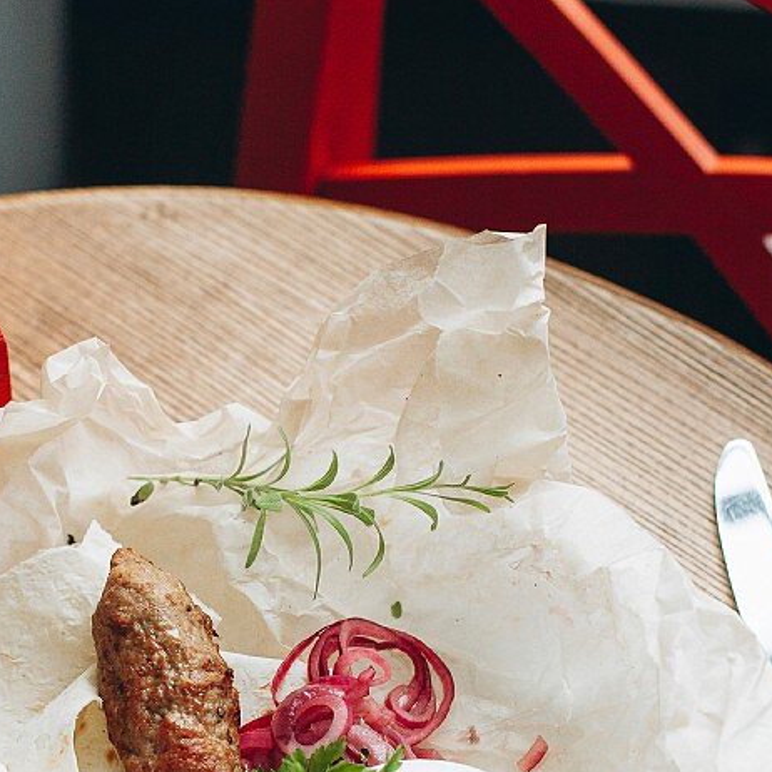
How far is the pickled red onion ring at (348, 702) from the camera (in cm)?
63.5
